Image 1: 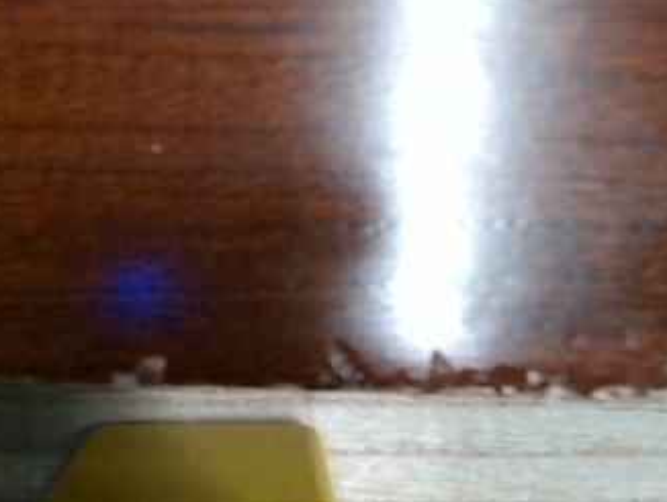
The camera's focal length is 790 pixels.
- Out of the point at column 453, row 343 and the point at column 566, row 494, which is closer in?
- the point at column 453, row 343
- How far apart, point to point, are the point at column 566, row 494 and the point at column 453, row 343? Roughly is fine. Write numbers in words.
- twelve centimetres
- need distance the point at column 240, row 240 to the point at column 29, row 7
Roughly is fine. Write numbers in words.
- three centimetres
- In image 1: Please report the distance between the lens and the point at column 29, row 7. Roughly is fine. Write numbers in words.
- eight centimetres
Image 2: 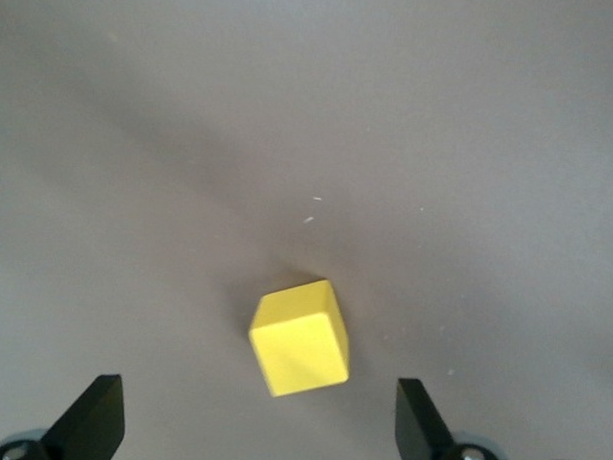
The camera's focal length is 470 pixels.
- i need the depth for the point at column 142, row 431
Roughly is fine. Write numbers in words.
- thirty-seven centimetres
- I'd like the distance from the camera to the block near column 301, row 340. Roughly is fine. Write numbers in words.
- twenty-seven centimetres
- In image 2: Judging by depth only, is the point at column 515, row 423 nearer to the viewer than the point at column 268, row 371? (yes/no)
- no
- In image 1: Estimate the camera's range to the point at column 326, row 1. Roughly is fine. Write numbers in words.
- nine centimetres
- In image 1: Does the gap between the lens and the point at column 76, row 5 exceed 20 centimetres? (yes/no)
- no
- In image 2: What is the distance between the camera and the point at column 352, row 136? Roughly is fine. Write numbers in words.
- twenty-nine centimetres
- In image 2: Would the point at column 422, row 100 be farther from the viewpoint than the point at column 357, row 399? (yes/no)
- no
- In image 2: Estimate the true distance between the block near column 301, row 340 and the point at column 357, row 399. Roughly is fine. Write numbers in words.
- ten centimetres
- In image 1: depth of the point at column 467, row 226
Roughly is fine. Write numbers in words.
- nine centimetres
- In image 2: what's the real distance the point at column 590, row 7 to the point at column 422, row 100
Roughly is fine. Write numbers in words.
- ten centimetres
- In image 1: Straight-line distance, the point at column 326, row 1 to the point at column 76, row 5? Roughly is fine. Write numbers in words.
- three centimetres
